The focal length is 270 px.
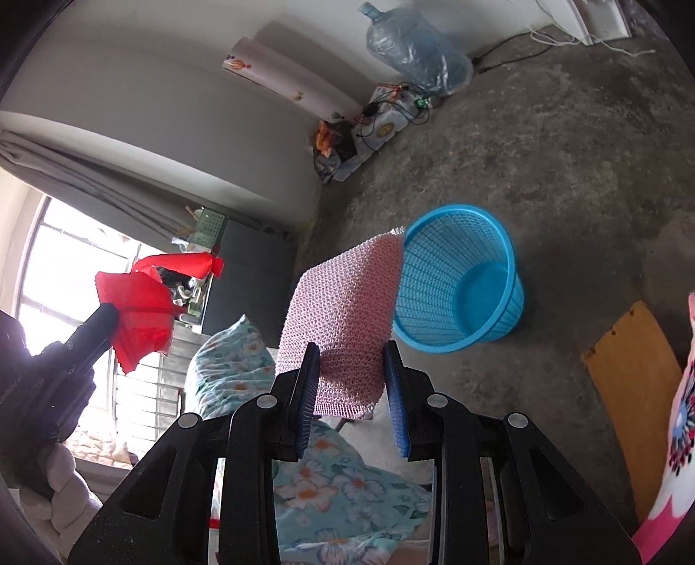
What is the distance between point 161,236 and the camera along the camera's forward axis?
1.161 metres

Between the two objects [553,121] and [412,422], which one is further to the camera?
[553,121]

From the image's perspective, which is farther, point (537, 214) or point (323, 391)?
point (537, 214)

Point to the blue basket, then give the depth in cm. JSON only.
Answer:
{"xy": [461, 278], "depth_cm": 58.7}

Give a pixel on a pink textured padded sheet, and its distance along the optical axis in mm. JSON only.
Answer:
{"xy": [343, 304], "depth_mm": 128}

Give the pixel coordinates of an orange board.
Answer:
(634, 383)

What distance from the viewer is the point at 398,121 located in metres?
0.931

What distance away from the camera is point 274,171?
121.8 cm

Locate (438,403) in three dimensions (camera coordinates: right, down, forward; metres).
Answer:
(0.026, 0.038, 0.076)

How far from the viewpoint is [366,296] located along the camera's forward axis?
0.416ft

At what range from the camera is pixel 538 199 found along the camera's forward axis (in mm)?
491

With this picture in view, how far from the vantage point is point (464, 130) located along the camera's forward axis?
0.708 m

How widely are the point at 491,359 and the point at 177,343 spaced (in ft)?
8.090

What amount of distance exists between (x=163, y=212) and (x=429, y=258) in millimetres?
1401

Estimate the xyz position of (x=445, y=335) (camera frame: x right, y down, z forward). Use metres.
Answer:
(0.181, 0.101, 0.510)

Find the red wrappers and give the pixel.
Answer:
(139, 304)

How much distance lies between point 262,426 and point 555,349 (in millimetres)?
537

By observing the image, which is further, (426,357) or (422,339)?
(426,357)

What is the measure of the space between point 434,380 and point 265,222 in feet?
3.993

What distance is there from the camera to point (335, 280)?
0.143 m

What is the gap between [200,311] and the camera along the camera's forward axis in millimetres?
1116
